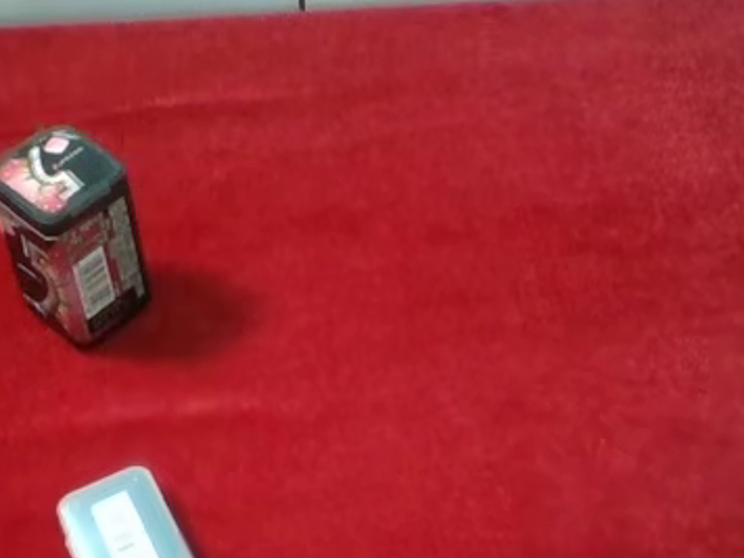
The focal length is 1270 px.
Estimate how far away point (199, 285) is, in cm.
53.5
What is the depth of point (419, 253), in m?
0.540
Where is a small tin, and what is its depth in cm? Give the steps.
Location: (61, 193)
Edges: (39, 133), (108, 330)
Size in pixels = sqrt((108 - 39)^2 + (330 - 133)^2) = 209 px
True size ≈ 8.3 cm
Distance from the camera = focal length * true size / size in pixels = 1270 * 8.3 / 209 = 50.4 cm
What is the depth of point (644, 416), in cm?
48.1
